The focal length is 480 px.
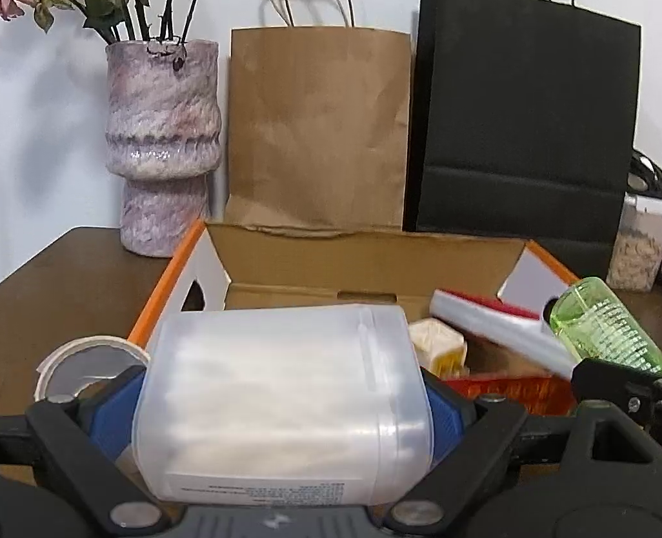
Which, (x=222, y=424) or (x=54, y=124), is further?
(x=54, y=124)

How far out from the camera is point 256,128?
51.8cm

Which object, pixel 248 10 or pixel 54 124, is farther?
pixel 54 124

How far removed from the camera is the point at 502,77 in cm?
44.4

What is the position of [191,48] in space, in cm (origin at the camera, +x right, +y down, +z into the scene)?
(-13.5, -22.1, 43.0)

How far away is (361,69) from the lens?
483 millimetres

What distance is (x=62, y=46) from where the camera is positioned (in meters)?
0.52

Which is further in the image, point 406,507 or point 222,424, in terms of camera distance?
point 222,424

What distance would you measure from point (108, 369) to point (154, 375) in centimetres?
3.7

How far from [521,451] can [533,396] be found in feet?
0.59

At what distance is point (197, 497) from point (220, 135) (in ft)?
1.63

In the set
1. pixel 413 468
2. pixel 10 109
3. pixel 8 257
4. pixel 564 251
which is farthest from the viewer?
pixel 8 257

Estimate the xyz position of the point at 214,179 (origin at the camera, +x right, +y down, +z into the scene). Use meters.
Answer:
(-0.143, -0.111, 0.578)

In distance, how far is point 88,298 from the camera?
1.358ft

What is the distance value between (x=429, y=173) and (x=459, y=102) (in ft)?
0.26

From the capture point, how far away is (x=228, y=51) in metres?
0.53

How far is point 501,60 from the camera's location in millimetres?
438

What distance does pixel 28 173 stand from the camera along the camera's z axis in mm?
585

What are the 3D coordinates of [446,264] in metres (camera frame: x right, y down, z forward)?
(0.113, -0.004, 0.462)

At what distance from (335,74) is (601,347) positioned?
0.41 meters

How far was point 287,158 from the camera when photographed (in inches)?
20.34

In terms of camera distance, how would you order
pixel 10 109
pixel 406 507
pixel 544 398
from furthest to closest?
pixel 10 109
pixel 544 398
pixel 406 507

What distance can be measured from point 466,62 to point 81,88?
1.561 feet
